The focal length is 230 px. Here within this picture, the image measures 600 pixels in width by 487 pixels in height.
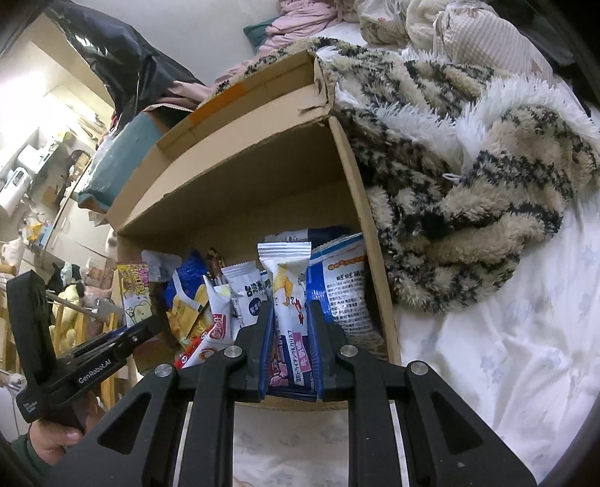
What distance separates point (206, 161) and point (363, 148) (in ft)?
0.487

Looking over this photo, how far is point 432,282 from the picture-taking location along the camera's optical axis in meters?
0.160

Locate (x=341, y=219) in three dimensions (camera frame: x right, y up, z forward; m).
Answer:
(0.049, 0.029, 0.222)

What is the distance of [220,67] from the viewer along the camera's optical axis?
43.58 inches

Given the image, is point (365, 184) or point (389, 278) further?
point (365, 184)

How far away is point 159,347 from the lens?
0.817 feet

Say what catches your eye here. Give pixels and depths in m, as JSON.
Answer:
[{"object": "striped fuzzy blanket", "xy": [468, 195], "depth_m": 0.124}, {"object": "white snack packet", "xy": [286, 284], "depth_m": 0.122}, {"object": "open cardboard box", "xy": [240, 175], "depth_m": 0.184}, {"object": "blue-and-white bag", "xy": [343, 284], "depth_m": 0.158}]

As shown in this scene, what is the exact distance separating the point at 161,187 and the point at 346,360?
24.2 centimetres

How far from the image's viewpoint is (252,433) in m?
0.202

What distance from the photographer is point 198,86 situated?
67.6 cm

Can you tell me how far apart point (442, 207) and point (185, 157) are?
295 mm

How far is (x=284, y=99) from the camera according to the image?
0.219 m

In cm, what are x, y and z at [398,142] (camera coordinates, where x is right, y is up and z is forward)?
(10.0, 9.9, 18.1)

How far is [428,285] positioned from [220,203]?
0.213 meters

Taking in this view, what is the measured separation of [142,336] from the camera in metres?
0.168

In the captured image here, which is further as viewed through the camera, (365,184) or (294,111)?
(365,184)

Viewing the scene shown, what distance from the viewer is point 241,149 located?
0.501 ft

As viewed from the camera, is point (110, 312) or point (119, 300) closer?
point (110, 312)
